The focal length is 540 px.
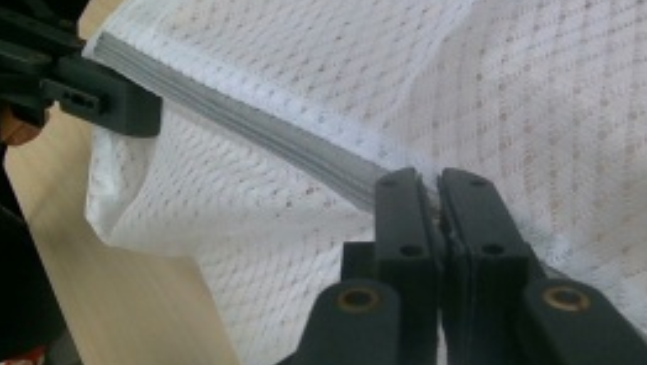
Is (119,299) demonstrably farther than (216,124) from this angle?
Yes

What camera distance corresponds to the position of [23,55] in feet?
0.626

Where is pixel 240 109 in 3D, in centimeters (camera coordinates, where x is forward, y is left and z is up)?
(16.8, 2.5, 2.2)

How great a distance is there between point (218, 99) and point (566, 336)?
0.137 metres

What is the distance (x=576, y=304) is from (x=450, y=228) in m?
0.024

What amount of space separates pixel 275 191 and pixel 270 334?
60mm

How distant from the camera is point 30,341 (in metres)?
1.538

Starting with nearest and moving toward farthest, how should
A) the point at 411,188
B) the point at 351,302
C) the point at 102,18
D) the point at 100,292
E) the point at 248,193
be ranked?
the point at 351,302
the point at 411,188
the point at 248,193
the point at 100,292
the point at 102,18

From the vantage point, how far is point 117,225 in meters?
0.203

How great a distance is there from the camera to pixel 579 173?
0.140 meters

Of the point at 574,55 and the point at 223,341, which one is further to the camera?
the point at 223,341

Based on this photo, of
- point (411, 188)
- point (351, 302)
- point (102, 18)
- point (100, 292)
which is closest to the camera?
point (351, 302)

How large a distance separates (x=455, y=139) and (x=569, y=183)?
3.8 centimetres

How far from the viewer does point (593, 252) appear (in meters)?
0.126

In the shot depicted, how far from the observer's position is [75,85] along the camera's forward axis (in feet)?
0.641

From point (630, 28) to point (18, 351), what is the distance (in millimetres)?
1734

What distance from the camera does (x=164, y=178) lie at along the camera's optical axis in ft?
0.645

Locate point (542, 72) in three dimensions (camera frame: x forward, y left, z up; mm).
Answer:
(155, -66, 33)

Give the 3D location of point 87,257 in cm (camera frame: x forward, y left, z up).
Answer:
(34.8, 14.4, -4.7)

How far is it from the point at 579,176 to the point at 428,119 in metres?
0.051

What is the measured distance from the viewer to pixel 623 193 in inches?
5.21

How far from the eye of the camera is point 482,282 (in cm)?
7.2
